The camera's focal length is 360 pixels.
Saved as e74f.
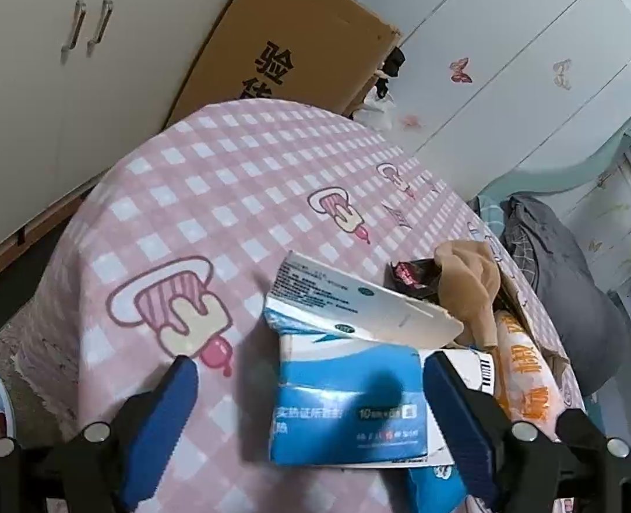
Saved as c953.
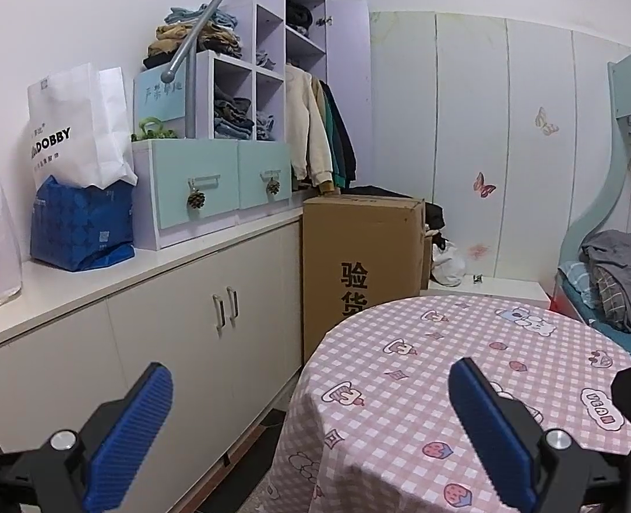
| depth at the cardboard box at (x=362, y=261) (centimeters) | 134 |
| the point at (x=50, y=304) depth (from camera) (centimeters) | 52 |
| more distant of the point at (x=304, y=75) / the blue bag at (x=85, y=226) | point at (x=304, y=75) |
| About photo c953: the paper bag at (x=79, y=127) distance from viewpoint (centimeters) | 67 |
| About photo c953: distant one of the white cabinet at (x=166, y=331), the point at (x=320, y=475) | white cabinet at (x=166, y=331) |
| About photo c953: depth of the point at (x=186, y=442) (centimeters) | 87 |
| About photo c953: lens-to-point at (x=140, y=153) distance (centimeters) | 83 |
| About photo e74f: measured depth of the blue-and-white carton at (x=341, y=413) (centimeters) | 11 |
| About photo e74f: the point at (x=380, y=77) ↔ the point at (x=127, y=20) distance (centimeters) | 102 |
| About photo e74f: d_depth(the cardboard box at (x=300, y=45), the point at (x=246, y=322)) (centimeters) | 70 |
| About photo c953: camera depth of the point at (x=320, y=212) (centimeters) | 135 |
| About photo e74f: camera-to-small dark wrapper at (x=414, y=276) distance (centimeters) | 23 |
